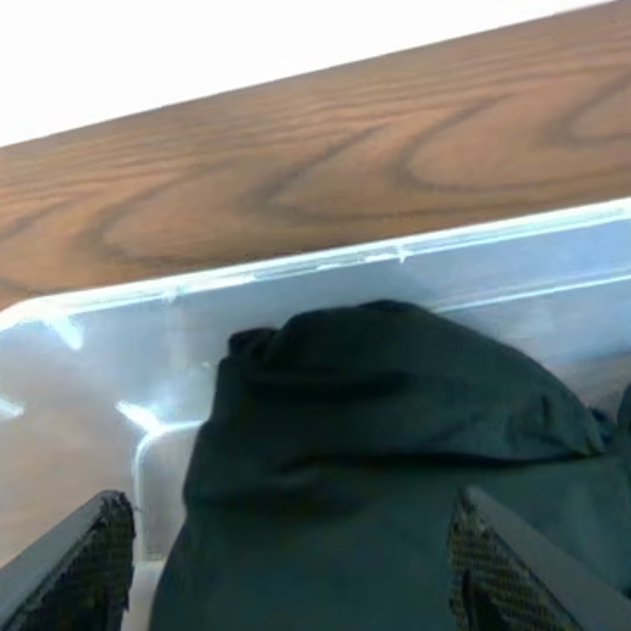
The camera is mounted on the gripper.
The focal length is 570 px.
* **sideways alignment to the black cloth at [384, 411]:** 42mm to the right
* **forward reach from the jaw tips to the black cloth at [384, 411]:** 109mm
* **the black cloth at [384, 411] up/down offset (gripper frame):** 56mm down
